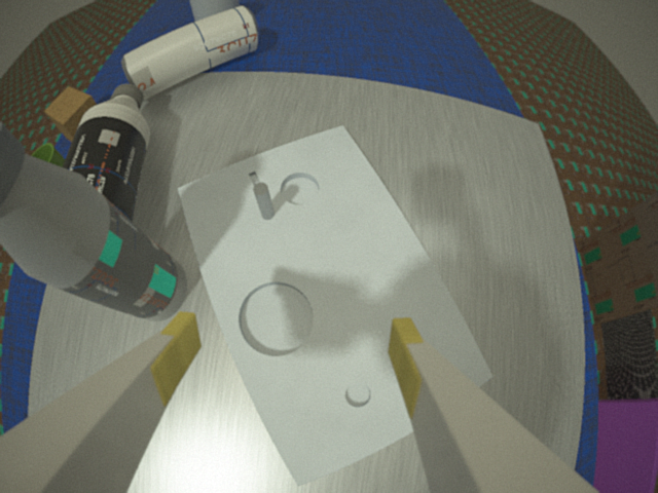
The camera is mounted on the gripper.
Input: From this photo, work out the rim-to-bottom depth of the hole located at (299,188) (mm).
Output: 6 mm.
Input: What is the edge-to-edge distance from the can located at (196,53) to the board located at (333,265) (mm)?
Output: 122 mm.
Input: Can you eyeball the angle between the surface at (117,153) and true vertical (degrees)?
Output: 33°.
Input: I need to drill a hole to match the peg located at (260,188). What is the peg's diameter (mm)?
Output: 8 mm.
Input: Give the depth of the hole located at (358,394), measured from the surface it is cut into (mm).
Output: 4 mm.
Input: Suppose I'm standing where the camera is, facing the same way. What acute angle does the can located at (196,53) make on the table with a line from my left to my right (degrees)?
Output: 33°.
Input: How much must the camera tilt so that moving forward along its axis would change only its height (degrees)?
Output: 22°.
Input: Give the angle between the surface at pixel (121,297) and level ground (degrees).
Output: 90°.
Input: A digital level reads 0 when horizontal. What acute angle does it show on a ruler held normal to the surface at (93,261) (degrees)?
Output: 1°.
